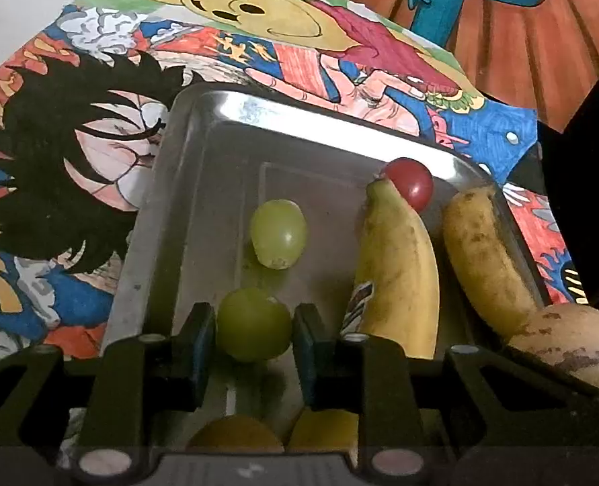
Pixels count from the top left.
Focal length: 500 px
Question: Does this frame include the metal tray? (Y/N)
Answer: Y

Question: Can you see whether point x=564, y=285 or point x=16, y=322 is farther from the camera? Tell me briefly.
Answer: The more distant is point x=564, y=285.

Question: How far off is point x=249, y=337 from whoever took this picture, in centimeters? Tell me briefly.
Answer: Somewhere near 14.9 centimeters.

